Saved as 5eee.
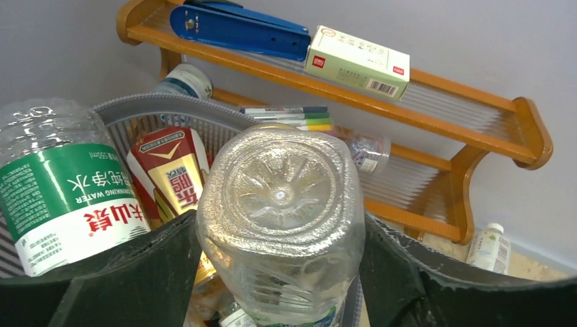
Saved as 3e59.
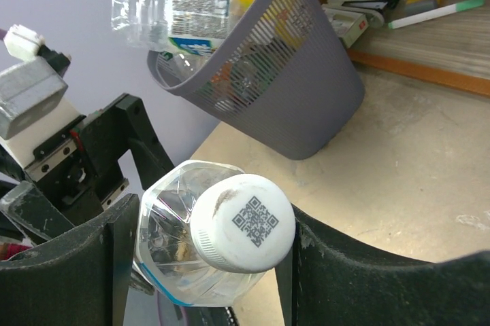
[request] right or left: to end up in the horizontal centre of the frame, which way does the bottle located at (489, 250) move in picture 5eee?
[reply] Left
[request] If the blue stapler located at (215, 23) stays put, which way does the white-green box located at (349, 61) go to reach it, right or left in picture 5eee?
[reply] Left
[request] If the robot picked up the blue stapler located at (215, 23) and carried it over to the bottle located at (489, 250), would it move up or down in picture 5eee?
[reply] Down
